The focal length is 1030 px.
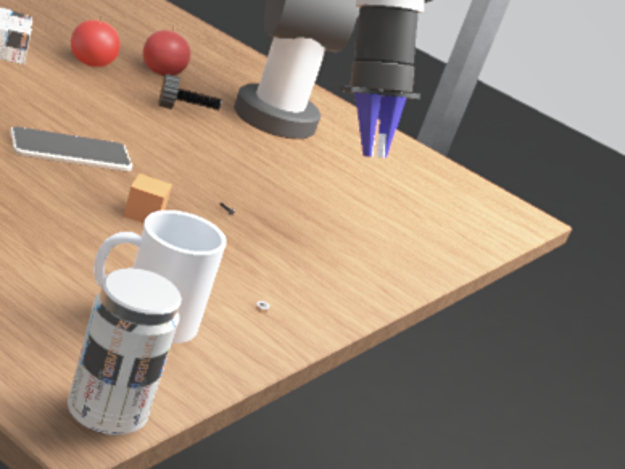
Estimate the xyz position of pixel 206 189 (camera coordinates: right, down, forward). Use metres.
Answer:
(-0.135, -0.057, 1.317)

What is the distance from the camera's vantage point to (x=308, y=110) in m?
1.601

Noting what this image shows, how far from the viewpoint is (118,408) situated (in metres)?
0.828

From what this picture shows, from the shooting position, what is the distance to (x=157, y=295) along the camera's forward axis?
2.673 feet

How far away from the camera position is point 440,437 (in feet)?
8.401

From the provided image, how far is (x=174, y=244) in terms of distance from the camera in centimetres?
102.2

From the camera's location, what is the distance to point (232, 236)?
48.30 inches

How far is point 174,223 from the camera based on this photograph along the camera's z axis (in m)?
1.010

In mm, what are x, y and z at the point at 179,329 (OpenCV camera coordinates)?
(-127, 91, 985)

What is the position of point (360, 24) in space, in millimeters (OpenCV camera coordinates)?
(55, -242, 1188)

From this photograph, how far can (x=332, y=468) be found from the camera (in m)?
2.319

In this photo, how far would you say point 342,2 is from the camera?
1.502m
